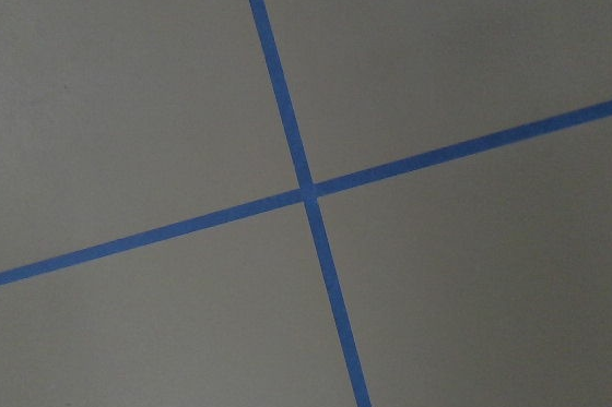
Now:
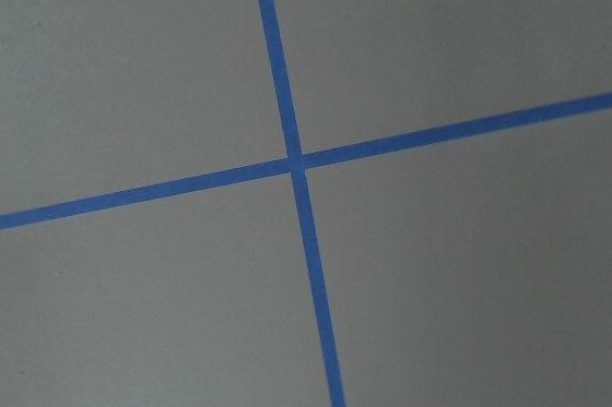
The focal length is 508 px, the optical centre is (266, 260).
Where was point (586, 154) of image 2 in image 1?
[589, 161]
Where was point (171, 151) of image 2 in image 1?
[191, 190]
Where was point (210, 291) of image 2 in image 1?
[236, 318]
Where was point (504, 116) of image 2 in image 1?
[504, 131]
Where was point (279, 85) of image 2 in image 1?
[286, 121]
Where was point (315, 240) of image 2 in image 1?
[331, 263]
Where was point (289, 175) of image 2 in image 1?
[302, 204]
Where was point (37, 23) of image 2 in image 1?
[62, 84]
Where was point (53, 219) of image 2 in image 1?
[88, 261]
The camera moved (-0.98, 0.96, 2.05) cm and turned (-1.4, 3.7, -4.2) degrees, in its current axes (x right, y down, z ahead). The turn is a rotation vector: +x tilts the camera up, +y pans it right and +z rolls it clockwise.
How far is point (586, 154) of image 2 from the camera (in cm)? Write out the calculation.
Match in image 1: (589, 161)
Lens distortion: small
Corrected for the turn = (589, 161) rotated by (1.4, -3.7, 4.2) degrees = (552, 174)
Disparity in x = 552 - 586 = -34 px
Pixels from centre = 552 - 266 = 286 px
Depth = (focal length × move right - pixels from centre × move ahead) / disparity = (508 × (-0.98) - 286 × 2.05) / (-34) = (-497.84 - 586.3) / (-34) = -1084.14 / (-34) = 31.9 cm
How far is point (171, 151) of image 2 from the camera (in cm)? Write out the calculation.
Match in image 1: (191, 190)
Lens distortion: small
Corrected for the turn = (191, 190) rotated by (1.4, -3.7, 4.2) degrees = (163, 170)
Disparity in y = 170 - 151 = 19 px
Pixels from centre = 170 - 260 = -90 px
Depth = (focal length × move down - pixels from centre × move ahead) / disparity = (508 × 0.96 - (-90) × 2.05) / 19 = (487.68 - (-184.5)) / 19 = 672.18 / 19 = 35.4 cm
